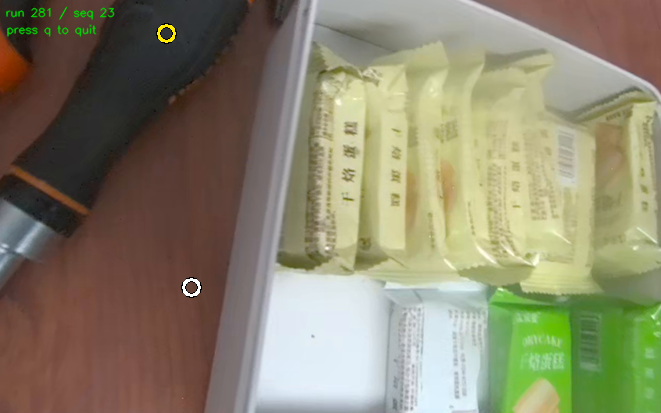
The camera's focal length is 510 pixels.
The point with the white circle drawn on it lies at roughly 20.3 cm from the camera.
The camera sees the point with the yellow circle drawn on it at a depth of 17.7 cm.
